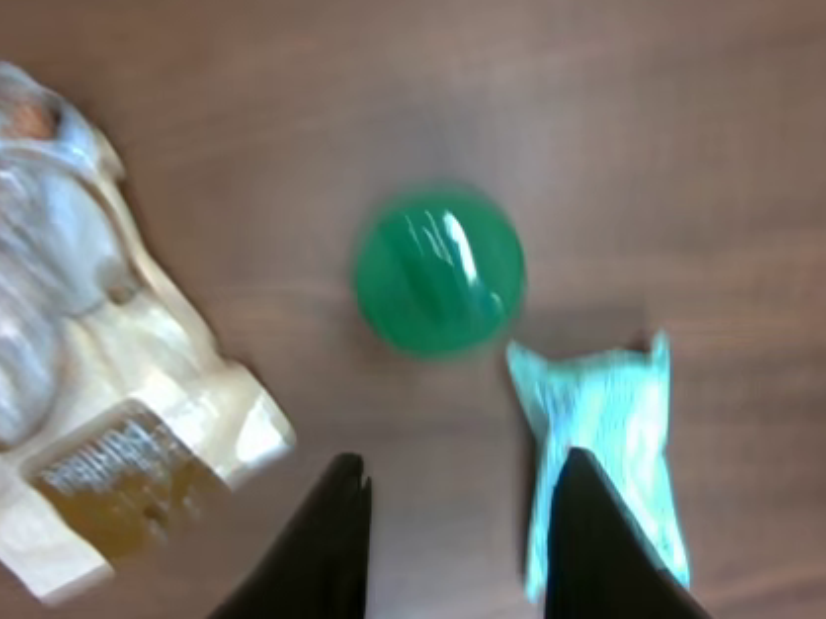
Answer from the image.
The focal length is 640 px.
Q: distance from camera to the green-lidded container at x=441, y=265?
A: It's about 23.8 cm away.
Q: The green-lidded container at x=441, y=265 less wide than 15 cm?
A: yes
